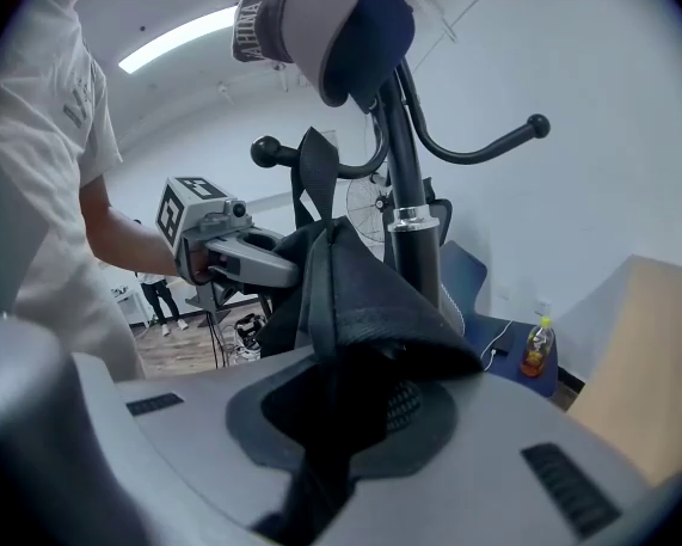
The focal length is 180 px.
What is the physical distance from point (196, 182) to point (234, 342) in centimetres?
201.5

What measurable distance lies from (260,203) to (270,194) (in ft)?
0.620

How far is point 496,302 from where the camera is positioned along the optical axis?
0.967 meters

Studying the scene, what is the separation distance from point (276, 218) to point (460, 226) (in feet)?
7.258

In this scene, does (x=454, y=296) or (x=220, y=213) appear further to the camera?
(x=454, y=296)

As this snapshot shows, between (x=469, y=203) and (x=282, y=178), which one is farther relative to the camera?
(x=282, y=178)

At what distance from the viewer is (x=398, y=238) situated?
180mm

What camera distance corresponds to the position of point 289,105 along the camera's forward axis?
1.887m

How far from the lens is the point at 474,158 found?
4.62 inches

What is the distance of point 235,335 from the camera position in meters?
1.751

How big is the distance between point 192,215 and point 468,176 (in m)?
1.380

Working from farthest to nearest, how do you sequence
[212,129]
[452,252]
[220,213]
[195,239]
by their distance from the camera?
[212,129] → [452,252] → [220,213] → [195,239]

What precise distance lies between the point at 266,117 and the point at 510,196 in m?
2.882

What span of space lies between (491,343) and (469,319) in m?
0.178

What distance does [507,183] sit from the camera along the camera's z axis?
0.689 meters

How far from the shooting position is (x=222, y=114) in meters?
1.737

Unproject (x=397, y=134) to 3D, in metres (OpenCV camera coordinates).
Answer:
(0.052, -0.131, 0.138)

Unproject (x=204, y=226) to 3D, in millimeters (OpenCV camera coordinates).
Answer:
(-143, -46, 161)

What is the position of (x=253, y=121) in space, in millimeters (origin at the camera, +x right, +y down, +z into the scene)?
(-1240, -2056, 1870)

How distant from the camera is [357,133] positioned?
2.153 m

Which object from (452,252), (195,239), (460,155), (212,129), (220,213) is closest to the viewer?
(460,155)

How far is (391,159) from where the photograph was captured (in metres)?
0.153

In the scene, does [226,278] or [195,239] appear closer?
[195,239]
